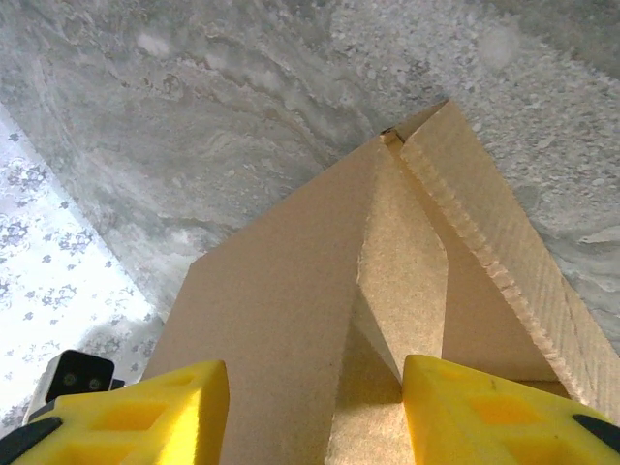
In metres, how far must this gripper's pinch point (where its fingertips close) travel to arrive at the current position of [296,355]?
0.011

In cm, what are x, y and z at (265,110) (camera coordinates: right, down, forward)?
(-2.4, -6.5, 20.1)

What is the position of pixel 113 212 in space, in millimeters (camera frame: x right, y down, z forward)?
(-252, -26, 479)

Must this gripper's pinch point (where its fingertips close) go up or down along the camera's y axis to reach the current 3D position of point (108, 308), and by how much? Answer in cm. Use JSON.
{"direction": "down", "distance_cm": 9.2}

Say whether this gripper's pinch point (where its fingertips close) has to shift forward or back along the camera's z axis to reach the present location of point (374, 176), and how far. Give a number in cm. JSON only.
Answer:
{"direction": "forward", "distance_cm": 2.4}

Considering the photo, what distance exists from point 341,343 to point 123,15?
248mm

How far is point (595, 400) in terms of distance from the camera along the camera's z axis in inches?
5.14

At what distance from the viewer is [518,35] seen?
11.3 cm

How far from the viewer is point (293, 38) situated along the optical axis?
0.164m

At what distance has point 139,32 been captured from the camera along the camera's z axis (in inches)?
9.13

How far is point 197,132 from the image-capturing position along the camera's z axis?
254 mm

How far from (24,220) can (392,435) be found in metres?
0.656

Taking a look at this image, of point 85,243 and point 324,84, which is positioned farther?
point 85,243

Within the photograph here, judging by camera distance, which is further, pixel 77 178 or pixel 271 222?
pixel 77 178

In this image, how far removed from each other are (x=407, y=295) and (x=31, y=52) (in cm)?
42.8

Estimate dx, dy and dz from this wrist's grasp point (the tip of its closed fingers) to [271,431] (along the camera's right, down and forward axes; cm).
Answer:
(-1.1, 1.5, 0.1)

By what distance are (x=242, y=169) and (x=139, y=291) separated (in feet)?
1.696

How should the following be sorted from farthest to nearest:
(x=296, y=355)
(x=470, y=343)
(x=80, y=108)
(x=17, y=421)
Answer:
(x=17, y=421) > (x=80, y=108) > (x=470, y=343) > (x=296, y=355)

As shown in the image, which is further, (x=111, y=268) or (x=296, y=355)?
(x=111, y=268)

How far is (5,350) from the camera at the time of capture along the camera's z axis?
21.27 inches

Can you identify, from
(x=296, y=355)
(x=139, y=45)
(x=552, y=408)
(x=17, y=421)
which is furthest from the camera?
(x=17, y=421)

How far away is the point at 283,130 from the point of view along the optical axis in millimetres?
201

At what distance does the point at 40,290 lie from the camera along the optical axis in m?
0.571

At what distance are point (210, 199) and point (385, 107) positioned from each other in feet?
0.588

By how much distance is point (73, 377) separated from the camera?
27.8 centimetres

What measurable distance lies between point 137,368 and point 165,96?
56.2cm

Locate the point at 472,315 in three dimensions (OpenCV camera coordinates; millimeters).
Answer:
(77, 40, 181)
